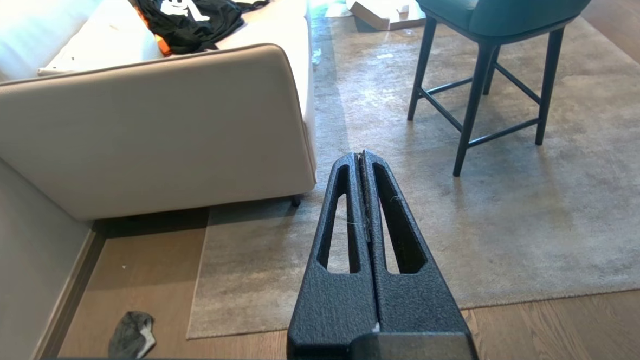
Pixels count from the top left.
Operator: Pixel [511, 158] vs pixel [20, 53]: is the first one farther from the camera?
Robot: yes
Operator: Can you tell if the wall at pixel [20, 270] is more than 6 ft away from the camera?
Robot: no
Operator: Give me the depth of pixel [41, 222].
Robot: 3.6 ft
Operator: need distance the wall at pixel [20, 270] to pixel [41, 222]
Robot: 0.5 ft
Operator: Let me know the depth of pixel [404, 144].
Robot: 4.8 ft
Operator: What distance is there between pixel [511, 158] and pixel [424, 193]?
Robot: 1.3 ft
